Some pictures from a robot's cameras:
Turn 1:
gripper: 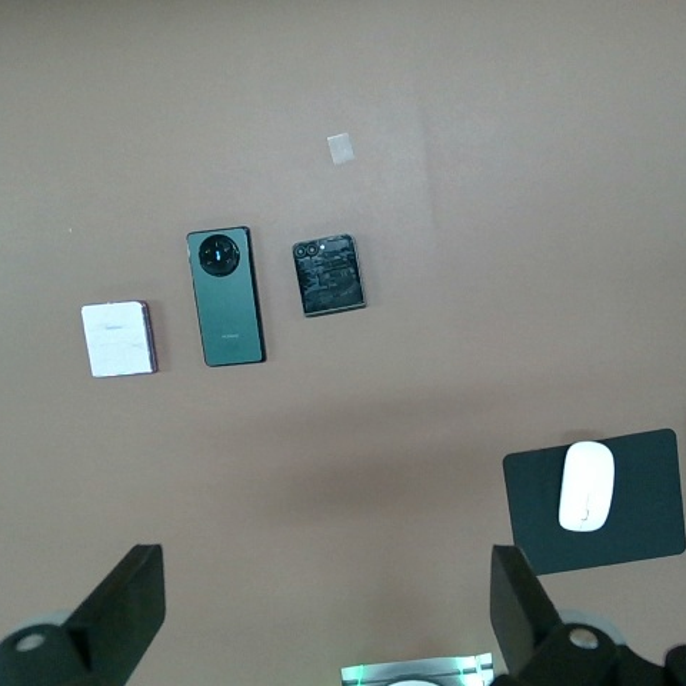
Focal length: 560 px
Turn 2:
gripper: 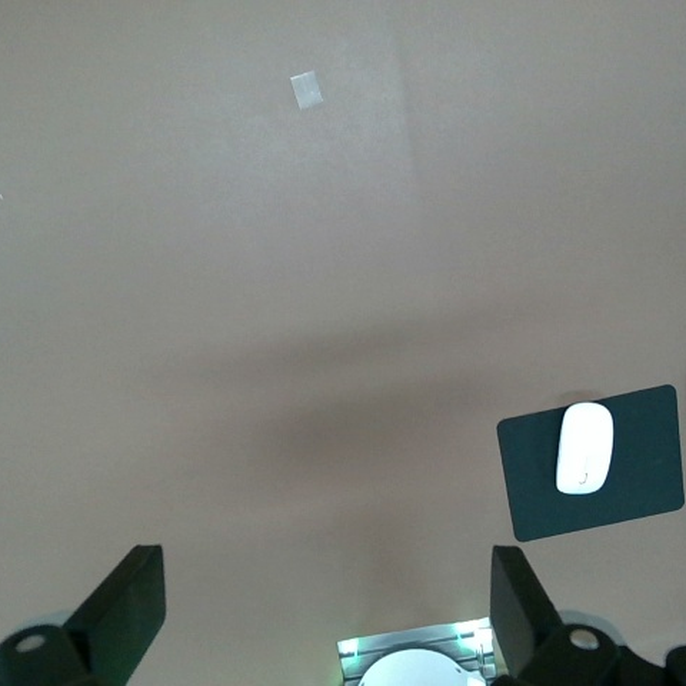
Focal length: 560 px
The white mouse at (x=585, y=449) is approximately six centimetres in width.
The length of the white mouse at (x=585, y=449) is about eleven centimetres.
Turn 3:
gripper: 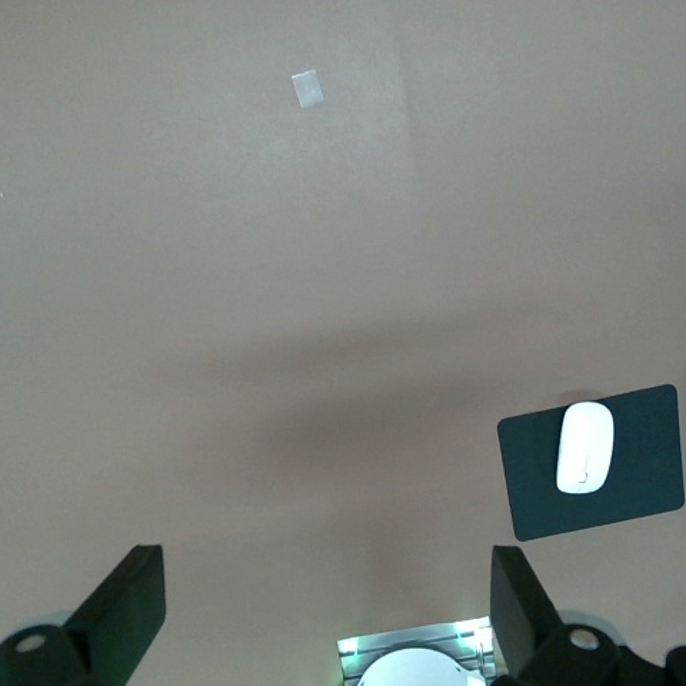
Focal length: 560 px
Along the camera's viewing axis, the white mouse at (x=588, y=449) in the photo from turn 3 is sixty-two centimetres out.
